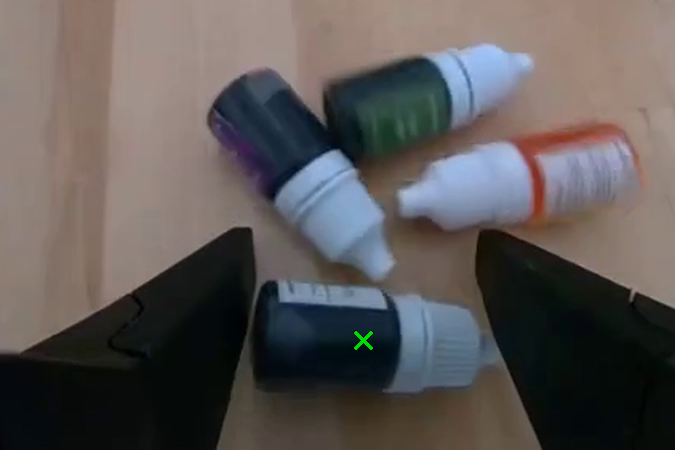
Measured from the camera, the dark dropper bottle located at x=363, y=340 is 3.6 inches away.
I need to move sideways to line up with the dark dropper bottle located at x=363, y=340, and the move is 0.1 inches left.
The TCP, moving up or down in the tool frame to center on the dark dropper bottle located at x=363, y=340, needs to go 0.2 inches down.
